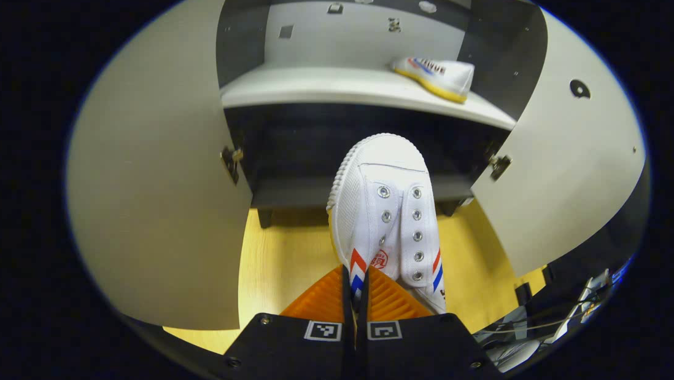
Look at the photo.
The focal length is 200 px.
> Camera distance of the point at (359, 214)? No need to be exact. Reply in plain English.
I'd estimate 12 centimetres.
> Camera distance of the point at (249, 256)? No need to be exact. Reply in plain English.
I'd estimate 30 centimetres.
> Camera distance of the point at (340, 243)? No need to be exact. Reply in plain English.
I'd estimate 12 centimetres.
> Camera distance of the point at (484, 247)? No need to be exact. Reply in plain English.
I'd estimate 34 centimetres.
> Camera distance of the point at (267, 263)? No need to be exact. Reply in plain English.
I'd estimate 30 centimetres.
> Camera distance of the point at (350, 170)? No need to be exact. Reply in plain English.
I'd estimate 13 centimetres.
